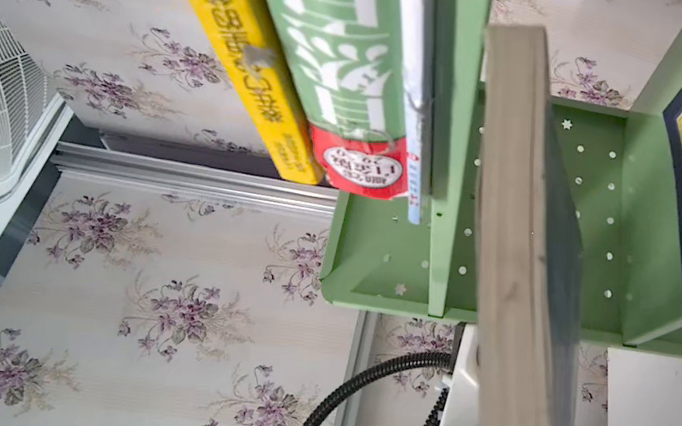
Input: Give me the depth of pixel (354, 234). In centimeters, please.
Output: 44.1 cm.
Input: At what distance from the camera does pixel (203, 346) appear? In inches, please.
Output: 36.9 in.
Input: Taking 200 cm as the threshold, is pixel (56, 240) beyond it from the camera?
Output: No.
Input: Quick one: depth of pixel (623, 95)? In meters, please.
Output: 0.623 m.
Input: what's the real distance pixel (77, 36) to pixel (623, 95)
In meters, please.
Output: 0.776 m.
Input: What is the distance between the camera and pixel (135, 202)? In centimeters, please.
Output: 105.0 cm.
